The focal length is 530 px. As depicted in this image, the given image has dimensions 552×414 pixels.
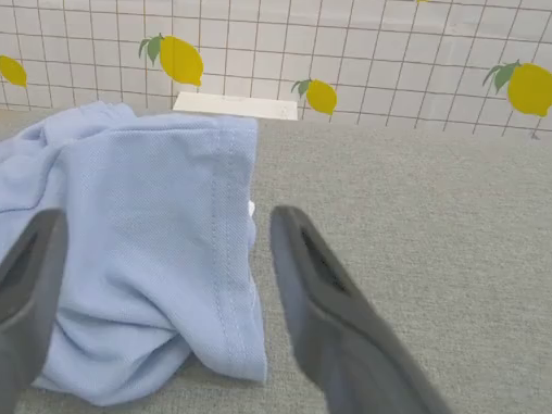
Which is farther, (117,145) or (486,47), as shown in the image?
(486,47)

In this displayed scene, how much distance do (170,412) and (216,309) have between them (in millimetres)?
52

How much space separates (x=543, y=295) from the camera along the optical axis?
32.6 centimetres

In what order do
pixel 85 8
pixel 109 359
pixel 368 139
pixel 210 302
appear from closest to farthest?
pixel 109 359, pixel 210 302, pixel 368 139, pixel 85 8

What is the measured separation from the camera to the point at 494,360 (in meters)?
0.284

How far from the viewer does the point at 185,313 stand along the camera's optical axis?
0.737ft

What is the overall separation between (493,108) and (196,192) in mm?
901

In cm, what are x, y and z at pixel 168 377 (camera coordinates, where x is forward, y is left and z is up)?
(23.9, 4.8, -7.8)

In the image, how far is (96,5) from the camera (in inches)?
35.12

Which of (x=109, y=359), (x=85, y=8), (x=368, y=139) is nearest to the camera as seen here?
(x=109, y=359)

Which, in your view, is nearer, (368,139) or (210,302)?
(210,302)

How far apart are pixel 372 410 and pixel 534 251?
0.307m

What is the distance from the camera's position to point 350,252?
1.091 feet

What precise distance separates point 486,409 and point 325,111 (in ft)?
2.596

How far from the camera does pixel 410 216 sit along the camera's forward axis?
372mm

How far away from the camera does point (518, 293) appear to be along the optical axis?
0.324 m

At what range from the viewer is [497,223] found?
378 mm

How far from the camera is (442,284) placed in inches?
12.69

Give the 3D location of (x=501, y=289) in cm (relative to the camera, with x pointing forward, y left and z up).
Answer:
(32.5, -11.9, -4.5)

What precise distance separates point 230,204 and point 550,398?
16.9cm

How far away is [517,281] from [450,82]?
2.380 ft

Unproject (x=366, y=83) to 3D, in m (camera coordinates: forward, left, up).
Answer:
(0.991, -0.154, 0.220)
